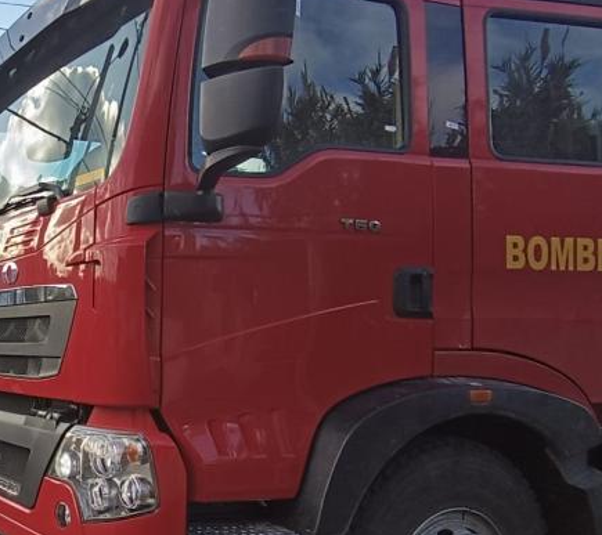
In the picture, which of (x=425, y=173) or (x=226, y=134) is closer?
(x=226, y=134)

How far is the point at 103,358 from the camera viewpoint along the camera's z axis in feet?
10.7

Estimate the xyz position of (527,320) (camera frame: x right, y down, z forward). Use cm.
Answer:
(90, 21, 388)

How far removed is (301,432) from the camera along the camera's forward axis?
342 cm

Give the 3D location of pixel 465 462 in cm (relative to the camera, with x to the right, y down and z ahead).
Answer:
(63, 74, 368)

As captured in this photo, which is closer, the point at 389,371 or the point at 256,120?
the point at 256,120

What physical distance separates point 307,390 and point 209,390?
0.37 m

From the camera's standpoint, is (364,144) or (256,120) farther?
(364,144)

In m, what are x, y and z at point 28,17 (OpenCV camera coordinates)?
(-1.19, -1.09, 4.27)

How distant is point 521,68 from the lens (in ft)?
13.2

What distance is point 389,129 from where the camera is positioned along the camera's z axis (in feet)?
12.3

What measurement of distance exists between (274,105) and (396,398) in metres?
1.15

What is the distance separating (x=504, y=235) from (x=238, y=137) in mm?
1323

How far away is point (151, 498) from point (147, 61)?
1.48 meters

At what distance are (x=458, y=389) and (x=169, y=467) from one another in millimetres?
1120

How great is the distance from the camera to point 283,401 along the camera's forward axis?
3.40m

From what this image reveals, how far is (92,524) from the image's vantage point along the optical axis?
10.6 ft

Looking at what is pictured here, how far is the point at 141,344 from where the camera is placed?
10.5ft

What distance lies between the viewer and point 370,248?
3.61m

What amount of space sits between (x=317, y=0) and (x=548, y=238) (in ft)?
4.28

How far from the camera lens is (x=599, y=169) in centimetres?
406
